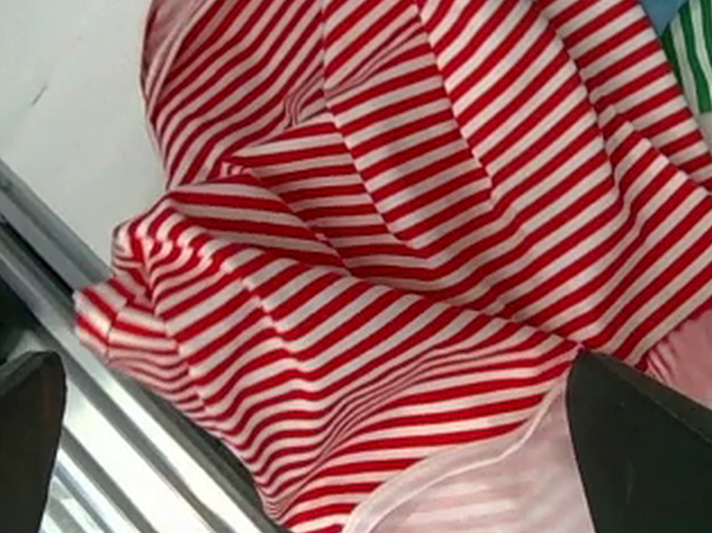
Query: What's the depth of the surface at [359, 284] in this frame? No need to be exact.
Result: 0.34 metres
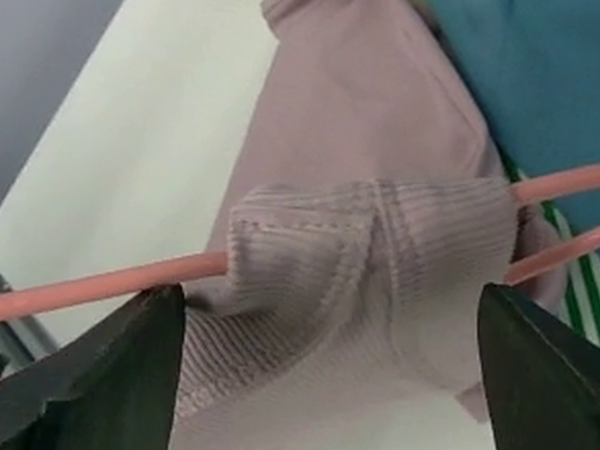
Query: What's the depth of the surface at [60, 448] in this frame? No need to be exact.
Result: 0.09 metres
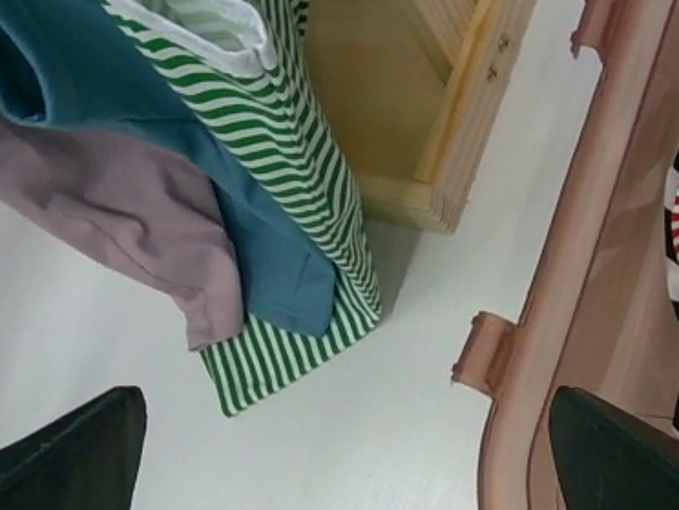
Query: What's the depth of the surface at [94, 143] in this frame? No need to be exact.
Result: 0.50 metres
